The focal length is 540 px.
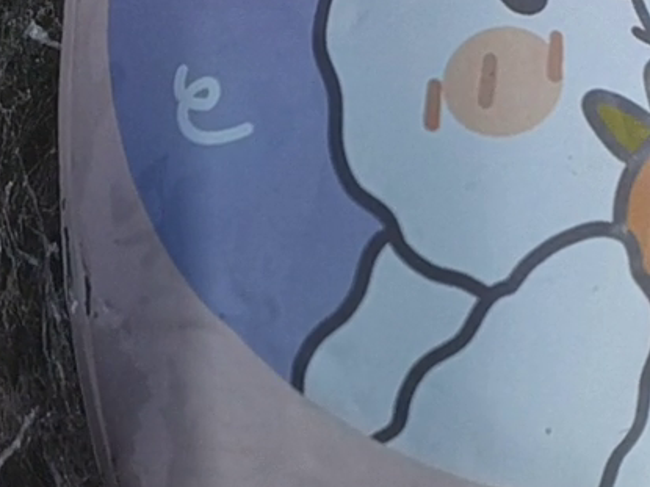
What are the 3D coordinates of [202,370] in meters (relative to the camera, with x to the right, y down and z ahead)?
(-0.017, 0.017, 0.071)

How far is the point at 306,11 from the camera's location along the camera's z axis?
0.227ft

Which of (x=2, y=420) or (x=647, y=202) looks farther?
(x=2, y=420)

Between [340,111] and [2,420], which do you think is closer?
[340,111]

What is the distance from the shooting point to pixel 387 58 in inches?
2.62

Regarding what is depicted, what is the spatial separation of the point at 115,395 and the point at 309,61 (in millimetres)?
55

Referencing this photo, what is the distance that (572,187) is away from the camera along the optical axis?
0.203ft

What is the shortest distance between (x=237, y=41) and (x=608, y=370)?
0.218 ft

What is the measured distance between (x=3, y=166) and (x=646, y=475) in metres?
0.197

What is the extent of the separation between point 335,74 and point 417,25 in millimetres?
13

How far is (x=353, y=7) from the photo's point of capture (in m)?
0.068

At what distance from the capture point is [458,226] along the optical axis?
0.065m

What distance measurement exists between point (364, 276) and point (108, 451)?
0.048m

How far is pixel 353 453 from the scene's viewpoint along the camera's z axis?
68 mm

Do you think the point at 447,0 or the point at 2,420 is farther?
the point at 2,420

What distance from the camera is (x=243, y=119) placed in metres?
0.071

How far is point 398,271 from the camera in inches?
2.60

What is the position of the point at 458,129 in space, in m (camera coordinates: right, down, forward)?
(0.017, -0.014, 0.065)

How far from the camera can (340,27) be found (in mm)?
68

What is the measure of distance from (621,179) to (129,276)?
6.8cm

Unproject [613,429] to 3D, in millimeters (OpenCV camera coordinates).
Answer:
(38, 24, 61)
